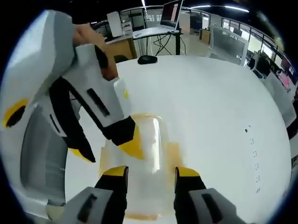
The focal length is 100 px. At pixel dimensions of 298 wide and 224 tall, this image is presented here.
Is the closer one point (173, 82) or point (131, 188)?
point (131, 188)

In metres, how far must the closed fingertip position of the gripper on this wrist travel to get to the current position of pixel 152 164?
0.084

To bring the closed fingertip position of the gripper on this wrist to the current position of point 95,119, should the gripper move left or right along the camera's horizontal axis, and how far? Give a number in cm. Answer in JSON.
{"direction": "left", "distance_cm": 5.9}

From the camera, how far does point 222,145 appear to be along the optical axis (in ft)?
0.630

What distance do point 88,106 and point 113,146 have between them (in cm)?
18.7

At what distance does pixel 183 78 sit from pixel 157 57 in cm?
20.1

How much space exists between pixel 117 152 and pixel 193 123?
8.10 inches

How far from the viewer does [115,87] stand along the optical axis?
65mm

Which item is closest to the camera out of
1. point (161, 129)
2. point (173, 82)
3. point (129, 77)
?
point (161, 129)

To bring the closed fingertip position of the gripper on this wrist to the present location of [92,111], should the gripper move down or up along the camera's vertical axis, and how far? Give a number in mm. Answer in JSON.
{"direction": "up", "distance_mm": 61}

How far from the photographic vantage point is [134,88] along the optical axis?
338 mm

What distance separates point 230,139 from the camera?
194mm

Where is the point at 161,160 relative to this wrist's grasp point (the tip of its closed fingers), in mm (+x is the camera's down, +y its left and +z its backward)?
(36, -15, -73)

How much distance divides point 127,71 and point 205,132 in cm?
41.4

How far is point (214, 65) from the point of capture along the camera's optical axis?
15.64 inches

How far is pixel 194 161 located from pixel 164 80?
29.1cm

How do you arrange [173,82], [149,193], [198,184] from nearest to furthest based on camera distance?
[198,184] < [149,193] < [173,82]

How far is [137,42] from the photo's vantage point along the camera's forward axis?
1387 mm

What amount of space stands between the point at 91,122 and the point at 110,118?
10.26 inches

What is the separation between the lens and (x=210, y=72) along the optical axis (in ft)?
1.166

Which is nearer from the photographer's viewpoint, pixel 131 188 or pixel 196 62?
pixel 131 188

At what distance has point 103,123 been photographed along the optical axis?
3.15 inches

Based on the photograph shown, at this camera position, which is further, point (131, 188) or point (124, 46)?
point (124, 46)

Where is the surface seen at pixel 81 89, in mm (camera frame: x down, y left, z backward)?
(-22, 51, -58)

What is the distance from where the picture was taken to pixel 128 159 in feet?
0.690

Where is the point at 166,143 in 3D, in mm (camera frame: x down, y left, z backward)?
(57, -41, -220)

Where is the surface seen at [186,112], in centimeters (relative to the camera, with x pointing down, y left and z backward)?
(-1.9, -10.3, -25.9)
